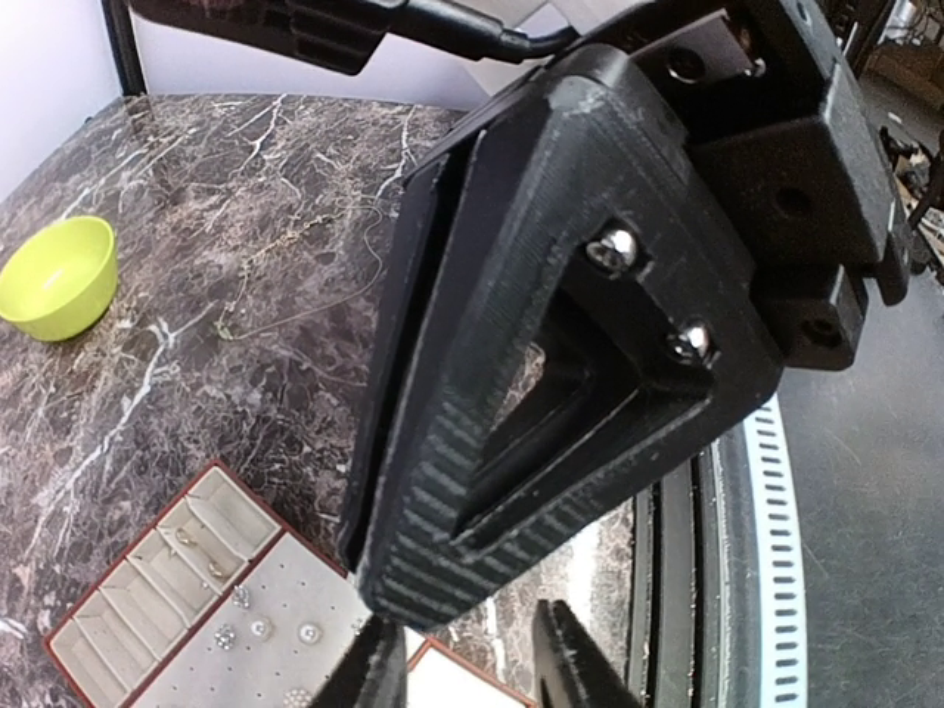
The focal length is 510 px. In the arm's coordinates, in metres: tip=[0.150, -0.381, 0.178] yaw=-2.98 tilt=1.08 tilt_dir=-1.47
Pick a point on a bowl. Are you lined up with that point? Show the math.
Bowl: at (61, 276)
Where the gripper would land if lowered straight down: (472, 624)
Gap right in the image ≈ -0.327 m
Gap up in the image ≈ 0.244 m
Image right, in the arm's axes = (cos(yaw), sin(yaw)) = (cos(-2.98), sin(-2.98)) = (-0.987, -0.161)
Image up, in the arm's axes = (-sin(yaw), cos(yaw)) = (0.161, -0.987)
Move = gap right * image right + gap up * image up = -0.327 * (-0.987, -0.161) + 0.244 * (0.161, -0.987) = (0.362, -0.188) m
Target = tip + move = (0.150, -0.381) + (0.362, -0.188) = (0.512, -0.569) m
Distance to move = sqrt(0.362^2 + (-0.188)^2) = 0.408 m
Lined up (within 0.02 m)? 0.408 >= 0.02, so no
